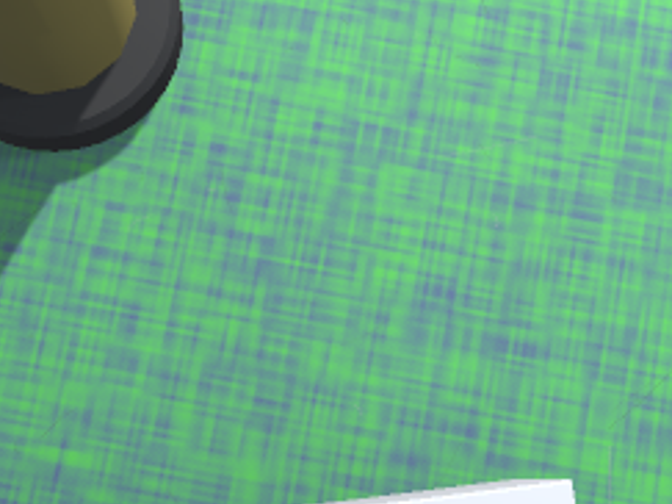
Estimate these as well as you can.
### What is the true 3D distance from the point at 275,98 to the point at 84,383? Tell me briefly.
Close to 11.9 centimeters.

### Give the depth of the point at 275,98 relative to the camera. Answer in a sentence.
I'd estimate 40.8 centimeters.

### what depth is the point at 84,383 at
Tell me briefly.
About 38.5 centimeters from the camera.

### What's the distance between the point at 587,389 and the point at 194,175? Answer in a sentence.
I get 15.5 centimeters.

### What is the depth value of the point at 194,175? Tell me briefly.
Looks like 40.1 centimeters.

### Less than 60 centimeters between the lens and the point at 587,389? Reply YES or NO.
YES

